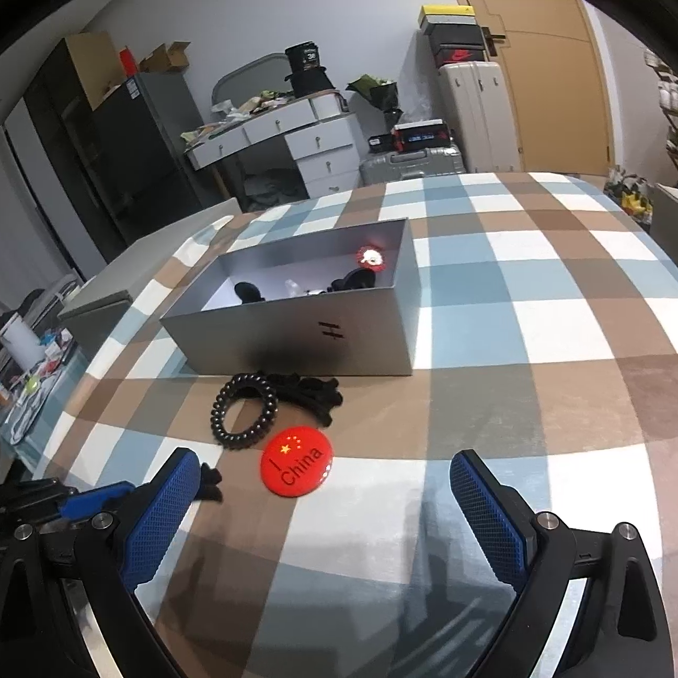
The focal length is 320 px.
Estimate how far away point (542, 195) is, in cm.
32.7
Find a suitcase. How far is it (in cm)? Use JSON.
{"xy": [392, 167], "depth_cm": 121.4}
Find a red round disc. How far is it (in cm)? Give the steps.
Location: (296, 461)
Endpoints: (269, 489), (323, 434)
Size in pixels = √((323 − 269)² + (489 − 434)²) = 77 px
Actual size ≈ 4.3 cm
Distance = focal length × actual size ÷ size in pixels = 320 × 4.3 ÷ 77 = 17.9 cm
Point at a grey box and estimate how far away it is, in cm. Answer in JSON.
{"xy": [357, 332], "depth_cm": 18.1}
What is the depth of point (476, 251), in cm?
27.2
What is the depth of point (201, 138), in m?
1.48
